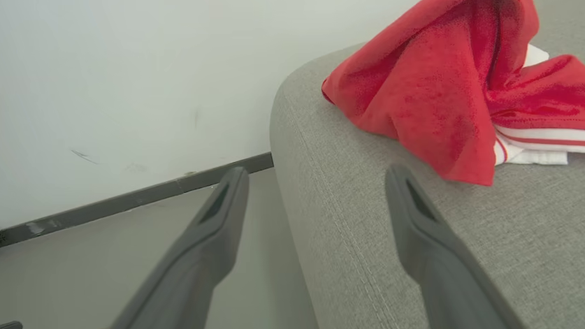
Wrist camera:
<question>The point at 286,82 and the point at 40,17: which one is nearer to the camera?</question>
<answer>The point at 286,82</answer>
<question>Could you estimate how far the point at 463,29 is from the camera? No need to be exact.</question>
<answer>About 0.20 meters</answer>
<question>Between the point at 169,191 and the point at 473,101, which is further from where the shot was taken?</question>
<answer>The point at 169,191</answer>
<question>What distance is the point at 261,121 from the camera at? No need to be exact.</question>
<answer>About 0.84 meters</answer>
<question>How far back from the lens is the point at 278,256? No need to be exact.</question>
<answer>About 0.67 meters</answer>
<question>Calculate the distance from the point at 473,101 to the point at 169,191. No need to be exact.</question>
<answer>About 0.82 meters</answer>
